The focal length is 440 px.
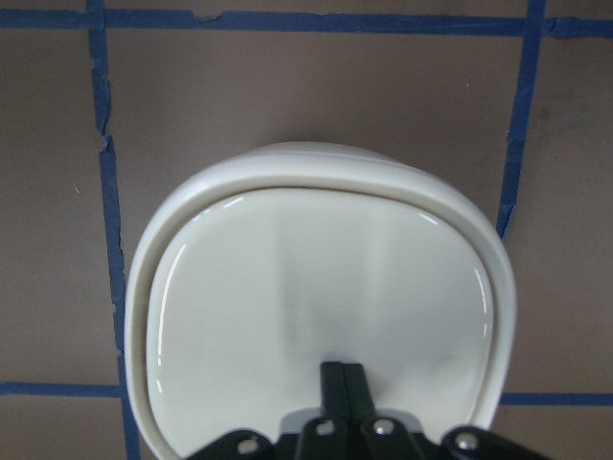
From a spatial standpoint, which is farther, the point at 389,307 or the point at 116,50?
the point at 116,50

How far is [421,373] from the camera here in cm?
15.1

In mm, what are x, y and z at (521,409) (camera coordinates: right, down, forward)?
(147, 128, 310)

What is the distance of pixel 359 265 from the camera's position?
0.141 meters

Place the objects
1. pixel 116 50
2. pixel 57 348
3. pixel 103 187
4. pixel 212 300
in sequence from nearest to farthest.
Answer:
pixel 212 300, pixel 116 50, pixel 103 187, pixel 57 348

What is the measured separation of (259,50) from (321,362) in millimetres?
178

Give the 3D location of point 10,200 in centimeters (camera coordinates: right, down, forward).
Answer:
(-18.6, -1.6, 27.2)

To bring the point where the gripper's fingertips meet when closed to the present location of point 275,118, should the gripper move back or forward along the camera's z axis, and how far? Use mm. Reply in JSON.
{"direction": "forward", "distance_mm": 99}

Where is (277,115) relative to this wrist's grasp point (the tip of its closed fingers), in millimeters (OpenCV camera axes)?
(-31, -125, 98)

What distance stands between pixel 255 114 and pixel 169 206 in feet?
0.438

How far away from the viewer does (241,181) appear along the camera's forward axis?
134mm

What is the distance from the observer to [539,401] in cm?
30.9

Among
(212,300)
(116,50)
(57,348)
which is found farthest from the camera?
(57,348)

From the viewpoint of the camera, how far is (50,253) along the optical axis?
0.281 m

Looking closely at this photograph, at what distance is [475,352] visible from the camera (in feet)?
0.485

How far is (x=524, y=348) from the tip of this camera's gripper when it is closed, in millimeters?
192

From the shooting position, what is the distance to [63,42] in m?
0.246

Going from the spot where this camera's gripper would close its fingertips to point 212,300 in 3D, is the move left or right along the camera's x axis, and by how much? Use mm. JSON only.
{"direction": "left", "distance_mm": 43}

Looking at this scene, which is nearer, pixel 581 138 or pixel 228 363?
pixel 228 363

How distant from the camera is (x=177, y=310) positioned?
0.144 m

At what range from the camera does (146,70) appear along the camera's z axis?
251mm

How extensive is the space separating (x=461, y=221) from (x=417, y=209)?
0.015 metres

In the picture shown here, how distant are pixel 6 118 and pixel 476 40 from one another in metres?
0.274

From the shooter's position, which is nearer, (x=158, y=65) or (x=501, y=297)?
(x=501, y=297)

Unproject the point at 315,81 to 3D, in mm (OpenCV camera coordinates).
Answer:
(2, -83, 253)

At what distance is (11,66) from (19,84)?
0.010 meters

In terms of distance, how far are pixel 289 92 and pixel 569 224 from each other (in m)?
0.190
